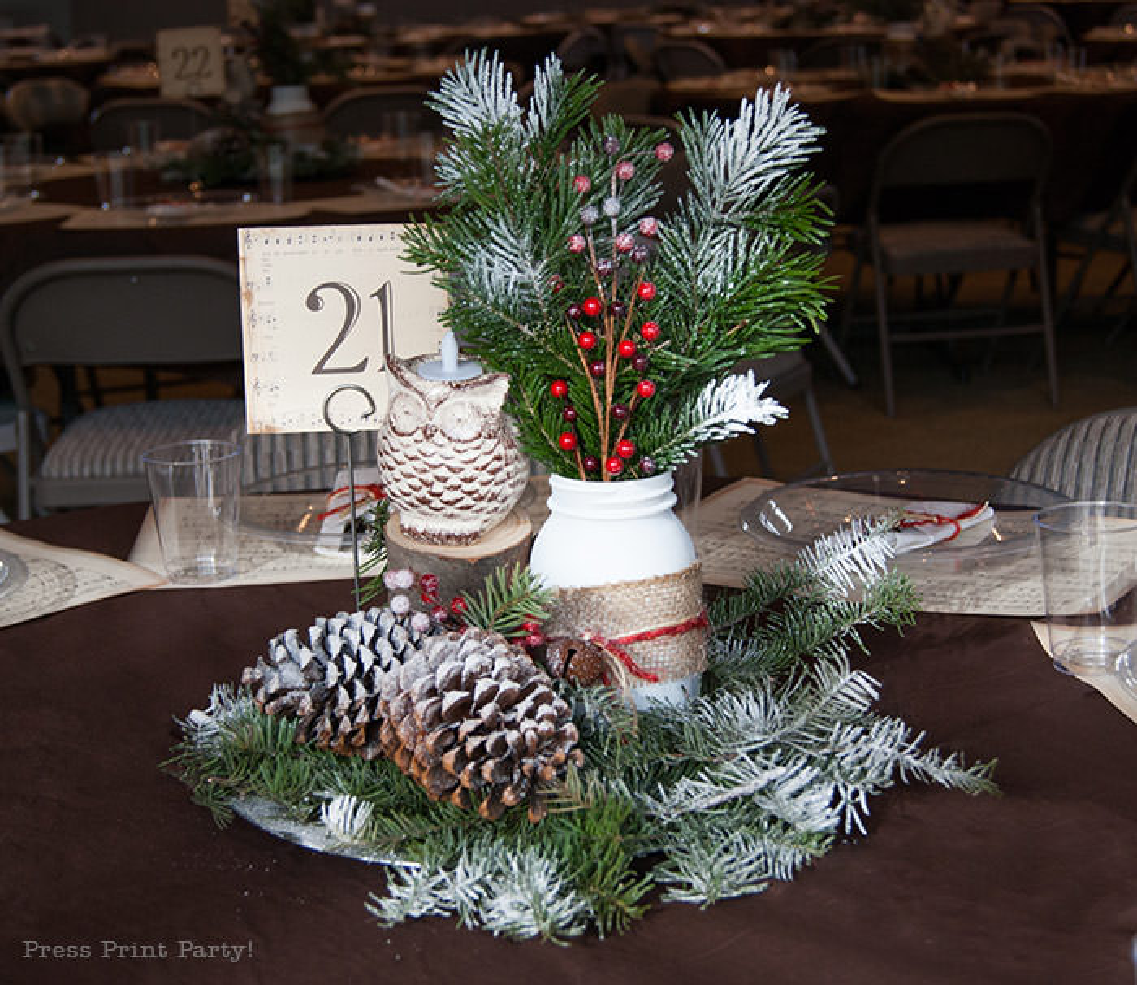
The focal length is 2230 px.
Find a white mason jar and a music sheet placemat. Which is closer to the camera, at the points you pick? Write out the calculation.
White mason jar: at (624, 572), depth ≈ 152.2 cm
Music sheet placemat: at (929, 579), depth ≈ 190.3 cm
Depths: 152.2 < 190.3
Closer to the camera: white mason jar
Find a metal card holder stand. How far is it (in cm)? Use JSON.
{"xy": [350, 470], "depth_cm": 167.8}
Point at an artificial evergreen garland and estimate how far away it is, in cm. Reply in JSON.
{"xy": [635, 771], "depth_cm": 144.8}
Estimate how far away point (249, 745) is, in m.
1.468
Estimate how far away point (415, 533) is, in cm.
163.4
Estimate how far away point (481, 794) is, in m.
1.391
